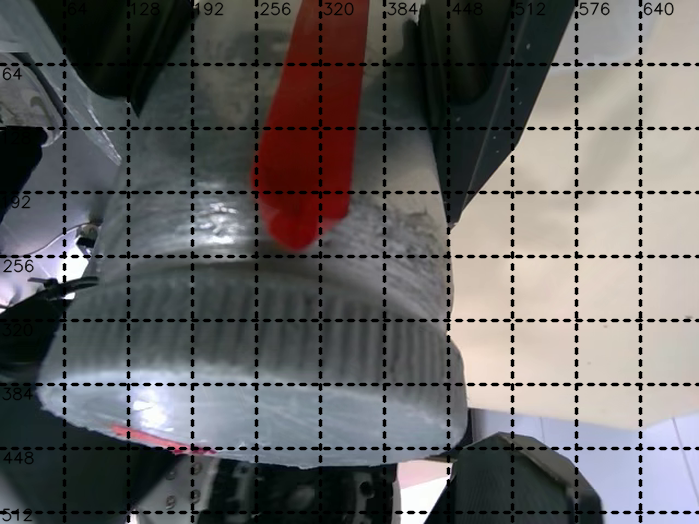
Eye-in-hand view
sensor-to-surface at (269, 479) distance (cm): 11.3
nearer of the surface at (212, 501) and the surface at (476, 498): surface at (476, 498)
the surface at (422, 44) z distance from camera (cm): 6.7
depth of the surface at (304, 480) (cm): 11.3
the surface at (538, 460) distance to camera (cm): 6.8
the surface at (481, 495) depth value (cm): 7.4
